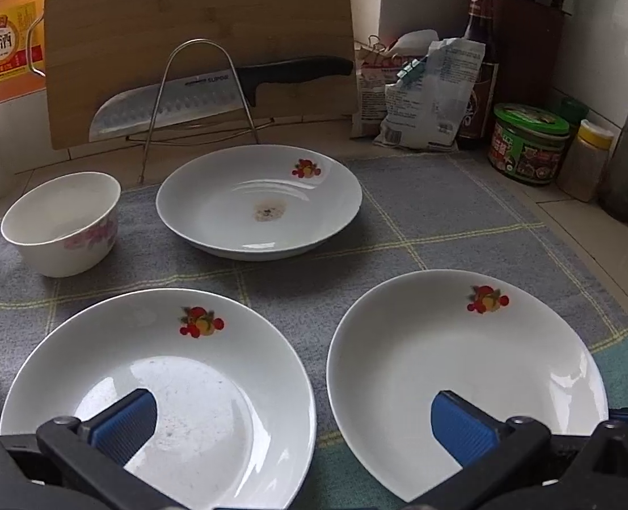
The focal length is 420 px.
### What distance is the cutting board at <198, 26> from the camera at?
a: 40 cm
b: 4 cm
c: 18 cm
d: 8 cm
a

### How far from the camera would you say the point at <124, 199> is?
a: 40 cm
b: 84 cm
a

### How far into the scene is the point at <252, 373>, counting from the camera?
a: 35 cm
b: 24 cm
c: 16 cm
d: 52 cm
b

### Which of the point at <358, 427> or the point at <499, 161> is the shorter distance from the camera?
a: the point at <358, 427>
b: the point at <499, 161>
a

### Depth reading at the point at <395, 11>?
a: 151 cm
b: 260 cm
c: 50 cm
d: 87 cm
c

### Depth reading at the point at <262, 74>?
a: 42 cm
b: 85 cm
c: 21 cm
a

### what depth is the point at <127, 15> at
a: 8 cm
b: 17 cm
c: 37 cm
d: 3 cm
c

